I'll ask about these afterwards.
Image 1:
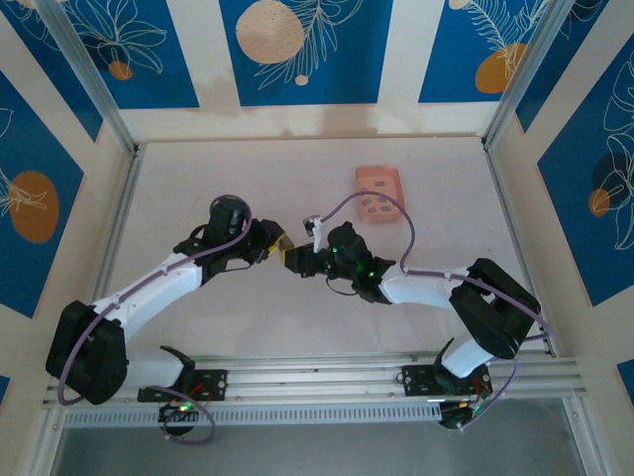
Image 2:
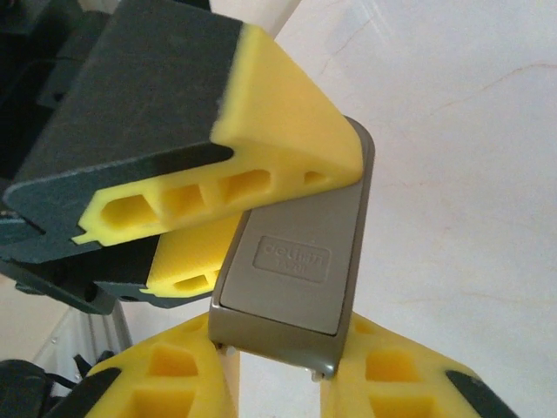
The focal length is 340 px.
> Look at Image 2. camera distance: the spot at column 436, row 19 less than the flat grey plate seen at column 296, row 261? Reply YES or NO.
NO
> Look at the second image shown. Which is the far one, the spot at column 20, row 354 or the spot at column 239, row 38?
the spot at column 20, row 354
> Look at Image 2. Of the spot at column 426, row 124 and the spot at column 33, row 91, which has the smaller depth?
the spot at column 33, row 91
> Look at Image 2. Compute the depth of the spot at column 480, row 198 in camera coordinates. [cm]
21.7 centimetres
